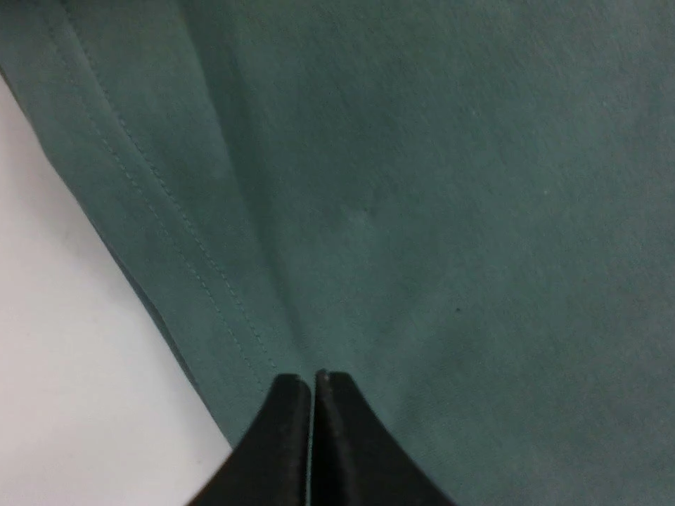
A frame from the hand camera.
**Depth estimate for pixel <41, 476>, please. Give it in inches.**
7.3 inches from the camera.

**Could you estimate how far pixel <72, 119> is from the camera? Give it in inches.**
Its depth is about 6.4 inches.

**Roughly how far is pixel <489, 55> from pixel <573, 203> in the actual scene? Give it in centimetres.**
About 4.3 centimetres, straight-line.

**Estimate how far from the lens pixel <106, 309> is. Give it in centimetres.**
The depth is 17.4 centimetres.

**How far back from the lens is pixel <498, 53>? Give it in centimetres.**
Close to 15.7 centimetres.

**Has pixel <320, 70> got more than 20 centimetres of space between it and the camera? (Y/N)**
N.

